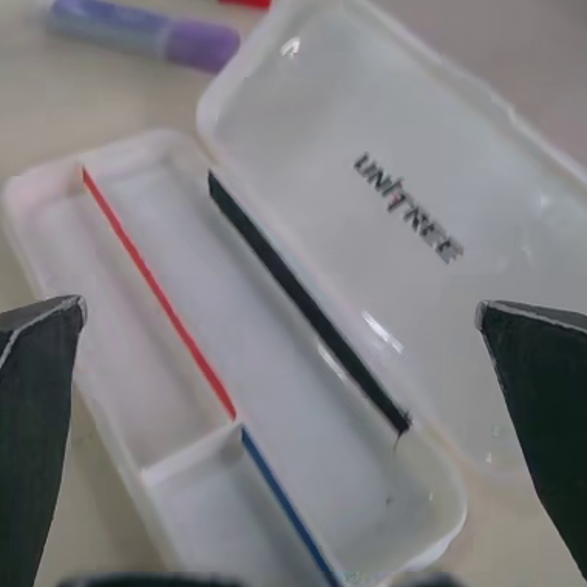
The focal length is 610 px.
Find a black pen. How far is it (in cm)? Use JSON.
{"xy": [303, 303], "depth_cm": 23.0}
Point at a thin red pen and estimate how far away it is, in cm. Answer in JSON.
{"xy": [156, 288], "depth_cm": 23.0}
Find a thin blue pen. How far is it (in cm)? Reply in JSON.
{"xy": [283, 501], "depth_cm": 18.8}
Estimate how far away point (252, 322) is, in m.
0.230
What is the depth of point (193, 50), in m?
0.325
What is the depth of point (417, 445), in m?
0.204
